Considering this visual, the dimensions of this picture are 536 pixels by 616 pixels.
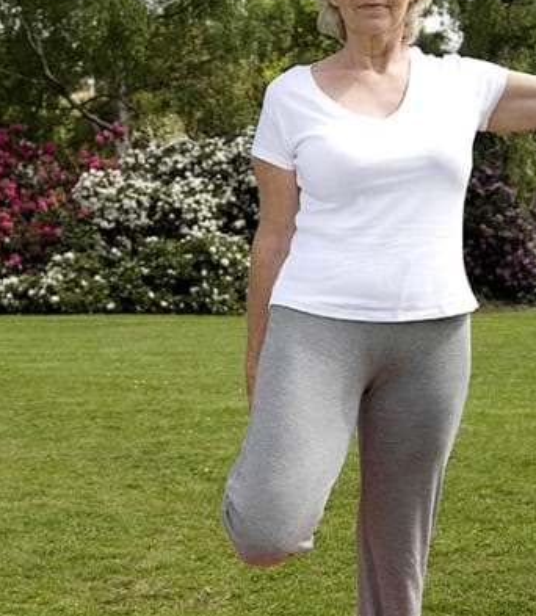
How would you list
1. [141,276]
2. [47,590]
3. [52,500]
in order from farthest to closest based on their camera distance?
[141,276]
[52,500]
[47,590]

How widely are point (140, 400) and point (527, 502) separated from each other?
4.05m

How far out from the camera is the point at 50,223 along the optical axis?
20903 millimetres

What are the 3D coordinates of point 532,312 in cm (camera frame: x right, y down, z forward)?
(365, 6, 1993)

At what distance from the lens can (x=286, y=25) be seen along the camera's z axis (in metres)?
22.8

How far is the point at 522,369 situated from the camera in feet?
40.9

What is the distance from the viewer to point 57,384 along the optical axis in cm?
1140

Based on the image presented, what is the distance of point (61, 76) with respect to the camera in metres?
23.4

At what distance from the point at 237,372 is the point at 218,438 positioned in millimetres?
3247

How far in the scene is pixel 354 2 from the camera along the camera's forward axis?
3.35m

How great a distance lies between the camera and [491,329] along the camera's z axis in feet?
54.4

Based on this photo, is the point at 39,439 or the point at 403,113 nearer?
the point at 403,113

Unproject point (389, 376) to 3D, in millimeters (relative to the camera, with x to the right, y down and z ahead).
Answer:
(276, 157, 3288)

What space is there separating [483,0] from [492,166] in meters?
2.47

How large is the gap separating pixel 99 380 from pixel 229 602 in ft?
20.7

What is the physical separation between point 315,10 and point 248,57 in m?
2.46

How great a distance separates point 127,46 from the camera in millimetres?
22305

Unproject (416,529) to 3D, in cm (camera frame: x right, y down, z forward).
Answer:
(35, 52, 341)

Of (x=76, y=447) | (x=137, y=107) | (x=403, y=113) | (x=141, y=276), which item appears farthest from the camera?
(x=137, y=107)

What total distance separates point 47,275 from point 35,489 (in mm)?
12317

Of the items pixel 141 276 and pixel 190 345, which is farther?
pixel 141 276

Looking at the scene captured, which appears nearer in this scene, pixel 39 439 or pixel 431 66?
pixel 431 66

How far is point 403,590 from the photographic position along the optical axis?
344 cm
